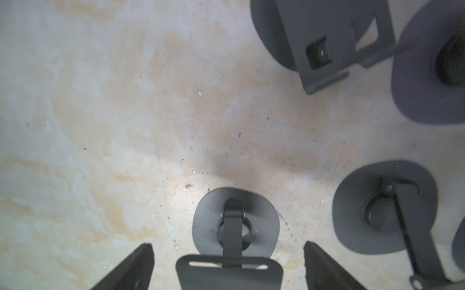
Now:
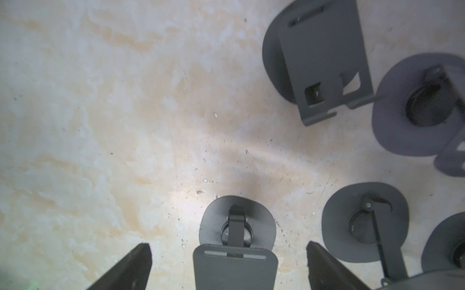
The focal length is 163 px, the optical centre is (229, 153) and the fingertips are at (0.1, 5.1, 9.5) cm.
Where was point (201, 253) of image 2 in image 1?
[185, 265]
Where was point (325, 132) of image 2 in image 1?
[333, 103]
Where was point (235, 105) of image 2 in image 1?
[222, 79]
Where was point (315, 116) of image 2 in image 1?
[321, 80]
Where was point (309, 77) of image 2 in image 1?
[311, 32]
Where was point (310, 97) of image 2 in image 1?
[313, 59]
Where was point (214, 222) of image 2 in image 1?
[208, 219]
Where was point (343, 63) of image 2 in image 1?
[355, 7]
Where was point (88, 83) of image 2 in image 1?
[46, 67]
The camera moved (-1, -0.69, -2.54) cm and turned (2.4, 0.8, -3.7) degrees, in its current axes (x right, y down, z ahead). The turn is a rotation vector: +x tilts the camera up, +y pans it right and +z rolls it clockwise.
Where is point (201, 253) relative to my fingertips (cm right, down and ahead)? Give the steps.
Match in image 1: (185, 265)
Lens distortion: small
With the camera's turn undone = (185, 265) rotated by (-2.4, -0.8, 3.7) degrees = (174, 273)
Shift in x = 174 - 201 = -27 px
Pixels from centre = 174 - 229 = -55 px
Depth = (focal length × move right - pixels from centre × move ahead) / shift = (163 × (-1) - (-55) × (-2.54)) / (-27) = (-163 - 139.7) / (-27) = -302.7 / (-27) = 11.2 cm
Right of the camera ≈ -1.9 cm
Down from the camera ≈ 6.4 cm
From the fingertips = (right, down, depth) - fingertips = (-1.9, 6.4, 11.2) - (0.1, 5.1, 9.5) = (-2.0, 1.3, 1.7) cm
Between the fingers? no
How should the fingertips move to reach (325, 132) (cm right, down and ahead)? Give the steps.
Match in image 1: (333, 103)
Lens distortion: small, but non-square pixels can throw off triangulation
Depth ≈ 15.4 cm
Right of the camera = (x - centre x) × depth / focal length = (325 - 229) × 15.4 / 163 = 9.1 cm
Down from the camera = (y - centre y) × depth / focal length = (132 - 153) × 15.4 / 163 = -2.0 cm
From the fingertips = (right, down, depth) - fingertips = (9.1, -2.0, 15.4) - (0.1, 5.1, 9.5) = (9.0, -7.1, 5.9) cm
Between the fingers? no
